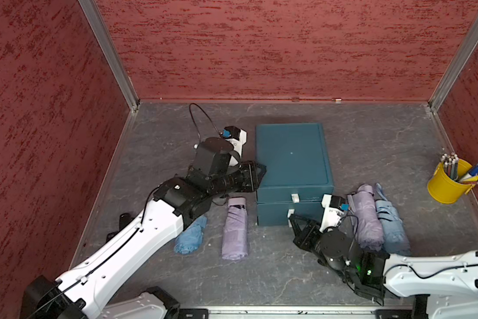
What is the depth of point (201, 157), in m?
0.581
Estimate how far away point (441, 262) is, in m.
0.524
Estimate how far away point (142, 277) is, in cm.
82.1
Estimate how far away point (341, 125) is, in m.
1.163
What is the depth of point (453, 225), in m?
0.923
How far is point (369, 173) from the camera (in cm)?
103.6
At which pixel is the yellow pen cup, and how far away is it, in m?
(445, 189), 0.921 m
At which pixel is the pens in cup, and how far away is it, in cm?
(451, 161), 85.5 cm
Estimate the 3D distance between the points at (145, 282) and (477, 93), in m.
1.151
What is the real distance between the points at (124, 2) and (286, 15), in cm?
49.3
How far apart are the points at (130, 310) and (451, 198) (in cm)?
90.6
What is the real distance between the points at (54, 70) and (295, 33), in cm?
69.6
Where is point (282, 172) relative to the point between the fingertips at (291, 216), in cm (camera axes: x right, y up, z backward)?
-2.5, 11.6, 3.6
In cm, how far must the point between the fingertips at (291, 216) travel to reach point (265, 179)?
13.1
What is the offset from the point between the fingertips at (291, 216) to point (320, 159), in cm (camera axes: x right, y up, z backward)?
7.4, 14.7, 0.4
